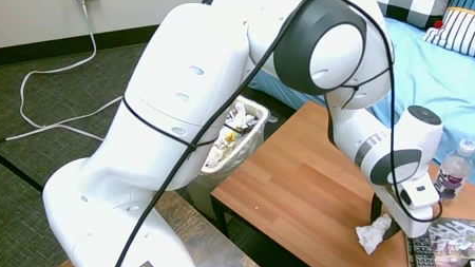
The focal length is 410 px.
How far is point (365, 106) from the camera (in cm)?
58.6
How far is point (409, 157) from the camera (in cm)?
72.5
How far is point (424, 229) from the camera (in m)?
0.83
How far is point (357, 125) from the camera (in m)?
0.78
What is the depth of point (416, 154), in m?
0.74
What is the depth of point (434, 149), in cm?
77.7
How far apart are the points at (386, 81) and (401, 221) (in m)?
0.41
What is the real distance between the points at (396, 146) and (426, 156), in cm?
9.4
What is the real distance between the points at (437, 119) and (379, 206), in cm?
29.1
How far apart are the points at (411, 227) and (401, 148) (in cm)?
19.6
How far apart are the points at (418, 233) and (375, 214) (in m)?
0.15
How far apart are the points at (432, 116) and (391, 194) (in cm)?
21.3
